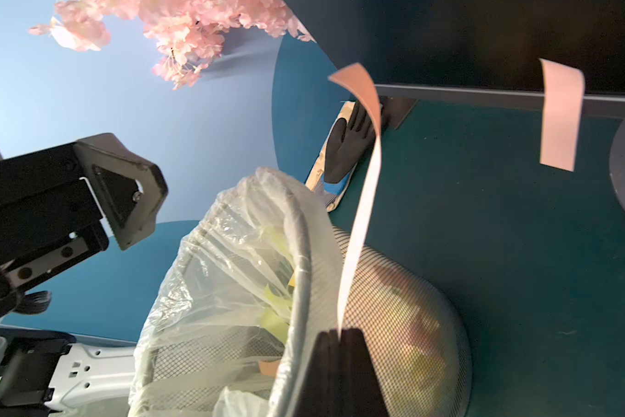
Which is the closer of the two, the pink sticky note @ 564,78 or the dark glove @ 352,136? pink sticky note
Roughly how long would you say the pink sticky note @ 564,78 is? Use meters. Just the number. 0.064
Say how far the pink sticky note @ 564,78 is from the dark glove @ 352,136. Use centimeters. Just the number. 47.6
